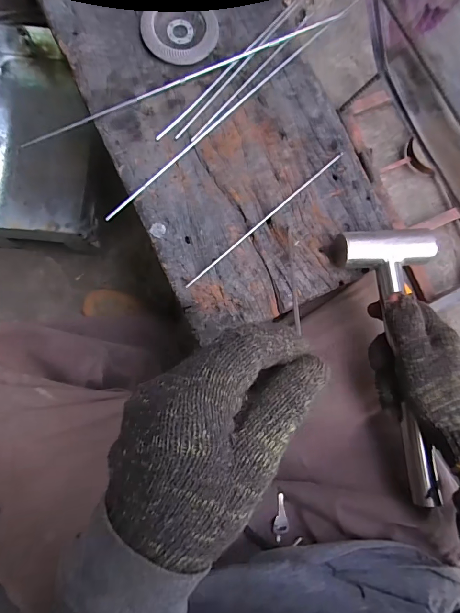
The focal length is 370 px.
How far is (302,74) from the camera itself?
0.409 m

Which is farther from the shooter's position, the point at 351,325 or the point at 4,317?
the point at 4,317

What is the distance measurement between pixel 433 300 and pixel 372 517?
0.568 metres

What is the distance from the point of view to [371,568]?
333 mm

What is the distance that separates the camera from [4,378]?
1.058ft

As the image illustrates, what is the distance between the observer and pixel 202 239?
39.3 centimetres

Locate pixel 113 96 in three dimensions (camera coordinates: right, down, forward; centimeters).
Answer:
(-12.6, -22.6, 39.6)

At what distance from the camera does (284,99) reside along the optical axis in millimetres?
406

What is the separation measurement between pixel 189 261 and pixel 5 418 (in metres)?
0.220

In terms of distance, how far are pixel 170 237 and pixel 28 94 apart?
0.557m

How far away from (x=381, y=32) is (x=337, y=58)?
0.185 m

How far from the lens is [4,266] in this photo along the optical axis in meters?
0.753

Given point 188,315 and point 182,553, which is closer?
point 182,553

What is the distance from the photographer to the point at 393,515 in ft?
1.158

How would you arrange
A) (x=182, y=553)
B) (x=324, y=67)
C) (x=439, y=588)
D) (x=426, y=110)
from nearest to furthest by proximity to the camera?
(x=182, y=553) → (x=439, y=588) → (x=426, y=110) → (x=324, y=67)

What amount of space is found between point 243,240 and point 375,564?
332 mm

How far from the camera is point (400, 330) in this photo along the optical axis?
33.0 cm

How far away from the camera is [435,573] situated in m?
0.343

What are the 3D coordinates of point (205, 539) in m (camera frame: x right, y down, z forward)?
(-0.011, 0.106, 0.167)

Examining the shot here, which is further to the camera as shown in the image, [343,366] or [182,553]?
[343,366]

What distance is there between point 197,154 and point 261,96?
96mm

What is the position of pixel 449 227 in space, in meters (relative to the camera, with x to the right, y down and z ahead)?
(0.489, -0.177, 0.823)

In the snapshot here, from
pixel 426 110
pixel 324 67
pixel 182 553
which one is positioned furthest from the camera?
pixel 324 67
